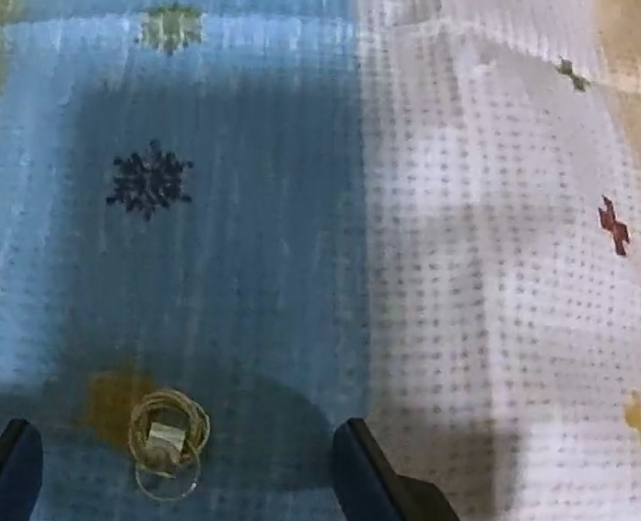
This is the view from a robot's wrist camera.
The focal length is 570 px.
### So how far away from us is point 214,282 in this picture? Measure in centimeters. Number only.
13.8

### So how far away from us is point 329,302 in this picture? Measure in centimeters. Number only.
14.0

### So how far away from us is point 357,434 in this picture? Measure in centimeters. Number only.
11.1

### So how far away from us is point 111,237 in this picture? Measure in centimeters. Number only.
13.8

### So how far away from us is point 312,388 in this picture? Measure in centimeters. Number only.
13.1

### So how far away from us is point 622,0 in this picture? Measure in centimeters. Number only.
20.8

